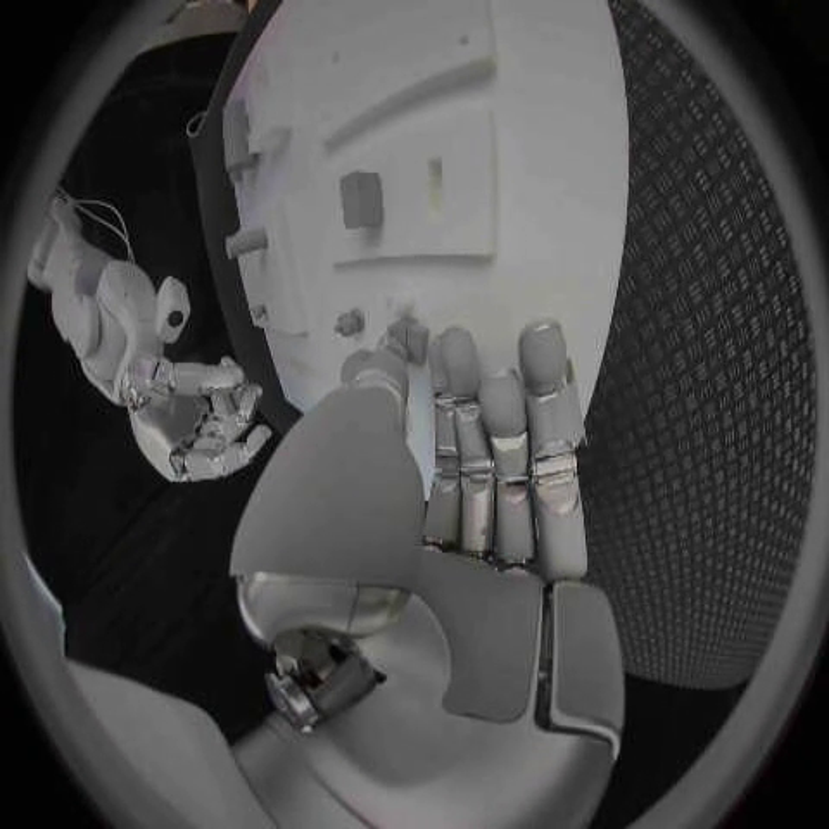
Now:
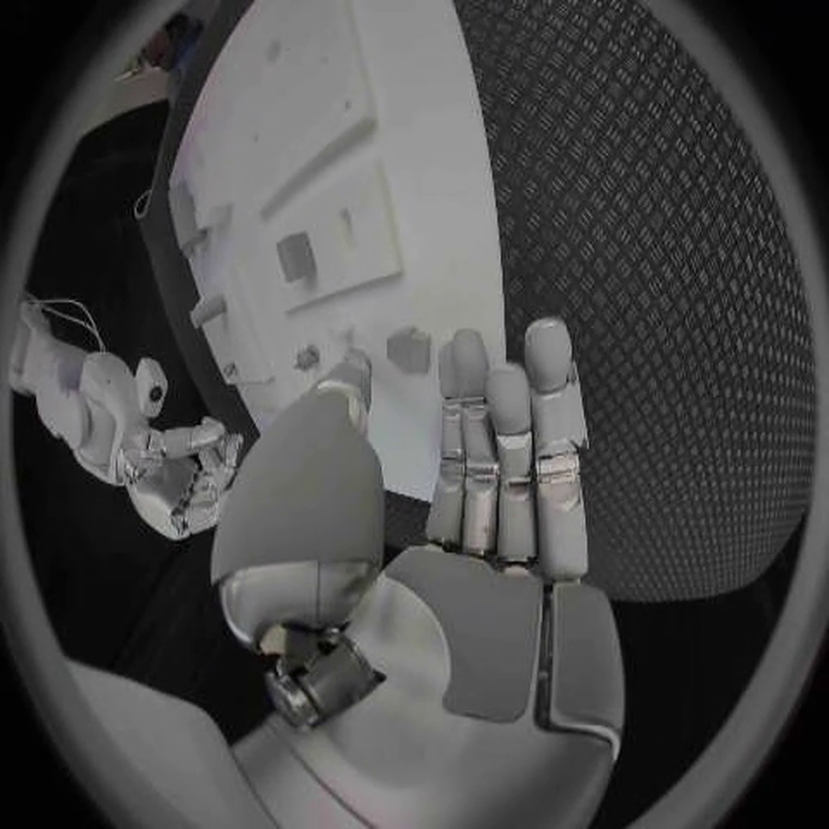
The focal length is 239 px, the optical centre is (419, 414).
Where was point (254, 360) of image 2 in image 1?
[289, 308]
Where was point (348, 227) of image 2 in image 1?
[436, 181]
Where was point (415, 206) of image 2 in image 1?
[526, 183]
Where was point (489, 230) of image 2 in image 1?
[610, 245]
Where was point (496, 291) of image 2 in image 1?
[601, 318]
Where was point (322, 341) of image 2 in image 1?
[371, 308]
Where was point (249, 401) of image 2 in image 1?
[275, 352]
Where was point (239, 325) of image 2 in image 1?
[278, 266]
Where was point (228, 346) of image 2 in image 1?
[262, 286]
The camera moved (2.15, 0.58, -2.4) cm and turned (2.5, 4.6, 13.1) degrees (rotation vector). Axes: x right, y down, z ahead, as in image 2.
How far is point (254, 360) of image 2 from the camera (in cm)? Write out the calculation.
Match in image 1: (289, 308)
Lens distortion: too large to triangulate
Depth by eye ≈ 22.1 cm
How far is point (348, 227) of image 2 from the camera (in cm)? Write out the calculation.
Match in image 1: (436, 181)
Lens distortion: too large to triangulate
Depth by eye ≈ 11.3 cm
